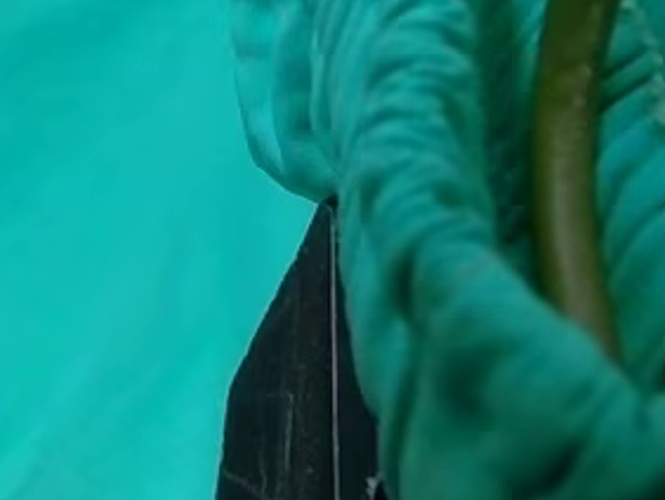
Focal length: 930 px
point [517, 451] distance to camera = 8cm
point [15, 220] depth value = 24cm
larger camera distance point [310, 260] or point [17, 336] = Point [17, 336]
viewer distance to point [295, 326] = 8cm
distance from camera to point [428, 300] = 8cm
3D dist point [15, 220] to point [428, 300] = 18cm
Euclidean point [17, 336]–point [310, 260] = 17cm
distance from camera to point [321, 357] = 8cm
